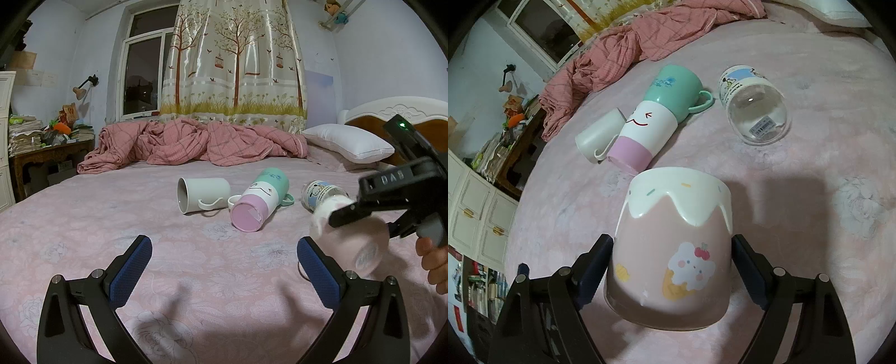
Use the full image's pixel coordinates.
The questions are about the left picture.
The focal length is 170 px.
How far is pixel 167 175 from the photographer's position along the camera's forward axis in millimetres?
715

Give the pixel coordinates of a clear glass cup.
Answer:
(322, 196)

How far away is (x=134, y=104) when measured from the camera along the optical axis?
1425 mm

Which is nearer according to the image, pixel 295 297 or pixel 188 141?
pixel 295 297

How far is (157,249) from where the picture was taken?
245mm

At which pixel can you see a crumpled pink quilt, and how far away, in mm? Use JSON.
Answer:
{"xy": [190, 143], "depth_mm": 1000}

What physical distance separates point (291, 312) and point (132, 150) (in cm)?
114.0

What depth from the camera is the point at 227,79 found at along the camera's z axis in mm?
1214

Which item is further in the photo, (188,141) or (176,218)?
(188,141)

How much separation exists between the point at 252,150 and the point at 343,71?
1.360m

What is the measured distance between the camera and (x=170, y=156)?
940 mm

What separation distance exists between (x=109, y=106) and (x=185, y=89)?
32.64 inches

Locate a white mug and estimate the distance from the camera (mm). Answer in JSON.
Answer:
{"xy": [203, 196], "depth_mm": 367}

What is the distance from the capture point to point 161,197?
0.479 metres

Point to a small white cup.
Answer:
[235,201]

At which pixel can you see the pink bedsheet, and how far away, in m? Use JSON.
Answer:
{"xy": [196, 280], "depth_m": 0.187}

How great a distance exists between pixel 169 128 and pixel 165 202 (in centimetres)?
75.2

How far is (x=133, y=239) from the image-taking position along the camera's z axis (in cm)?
26.2

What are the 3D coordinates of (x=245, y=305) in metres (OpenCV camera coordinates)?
(0.024, 0.124, 0.147)

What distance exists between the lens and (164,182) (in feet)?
2.043

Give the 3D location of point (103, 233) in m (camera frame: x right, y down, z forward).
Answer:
(-0.233, 0.091, 0.270)

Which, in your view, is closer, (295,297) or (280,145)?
(295,297)

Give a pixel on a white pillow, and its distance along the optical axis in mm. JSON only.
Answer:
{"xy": [350, 141], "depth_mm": 730}
